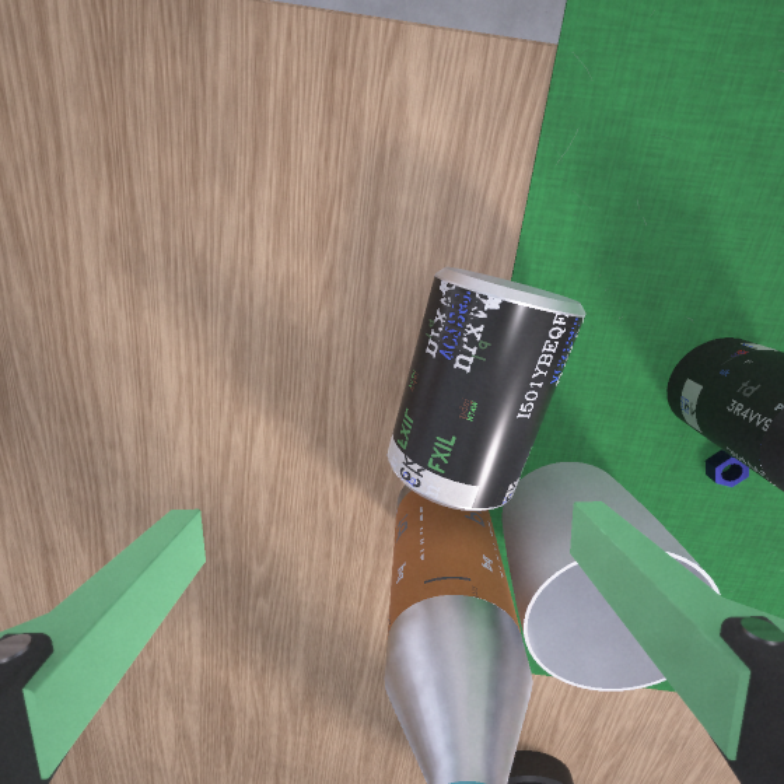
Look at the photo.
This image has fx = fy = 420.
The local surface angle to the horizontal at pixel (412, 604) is 89°.
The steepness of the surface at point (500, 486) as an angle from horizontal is 33°.
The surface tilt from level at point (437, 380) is 43°.
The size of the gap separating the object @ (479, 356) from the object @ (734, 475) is 13.0 cm.
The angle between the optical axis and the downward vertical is 21°.
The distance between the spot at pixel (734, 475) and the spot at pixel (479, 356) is 21.0 cm.
